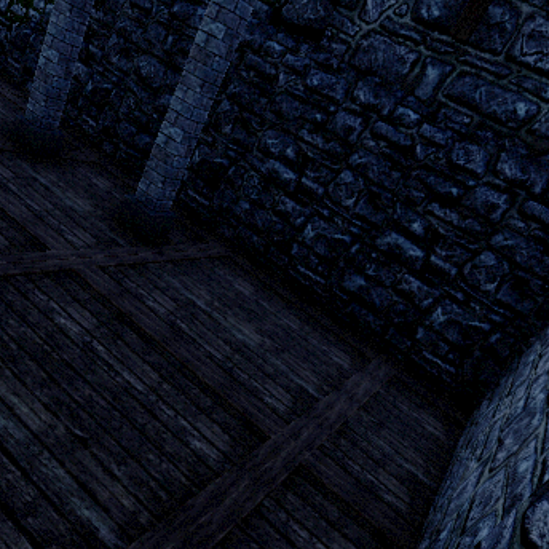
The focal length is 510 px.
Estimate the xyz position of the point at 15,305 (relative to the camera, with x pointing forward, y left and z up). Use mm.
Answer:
(4112, 2195, -272)

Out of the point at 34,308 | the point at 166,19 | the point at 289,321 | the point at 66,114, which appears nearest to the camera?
the point at 34,308

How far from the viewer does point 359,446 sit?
4.83m

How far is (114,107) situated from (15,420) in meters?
7.71

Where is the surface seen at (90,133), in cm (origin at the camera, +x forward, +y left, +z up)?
(974, 353, 262)

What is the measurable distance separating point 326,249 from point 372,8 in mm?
3377

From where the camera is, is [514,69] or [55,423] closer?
[55,423]

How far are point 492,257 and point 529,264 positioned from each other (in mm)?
422

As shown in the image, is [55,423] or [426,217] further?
[426,217]

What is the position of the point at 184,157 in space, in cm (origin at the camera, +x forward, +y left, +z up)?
(668, 119, 146)

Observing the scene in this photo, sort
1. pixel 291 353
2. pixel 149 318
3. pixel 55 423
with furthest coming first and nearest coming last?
pixel 291 353, pixel 149 318, pixel 55 423

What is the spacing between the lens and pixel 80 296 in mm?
4755

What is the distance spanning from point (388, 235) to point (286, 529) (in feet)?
16.0

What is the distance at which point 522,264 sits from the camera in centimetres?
678

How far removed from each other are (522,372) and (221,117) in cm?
578

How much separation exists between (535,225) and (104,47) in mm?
8068

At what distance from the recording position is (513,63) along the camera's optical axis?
23.3 feet

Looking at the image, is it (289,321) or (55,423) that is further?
(289,321)

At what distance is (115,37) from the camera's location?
9701 millimetres

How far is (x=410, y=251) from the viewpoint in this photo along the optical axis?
286 inches

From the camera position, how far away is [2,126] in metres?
8.11

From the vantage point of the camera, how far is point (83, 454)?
307cm

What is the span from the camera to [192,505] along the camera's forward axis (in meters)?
3.11
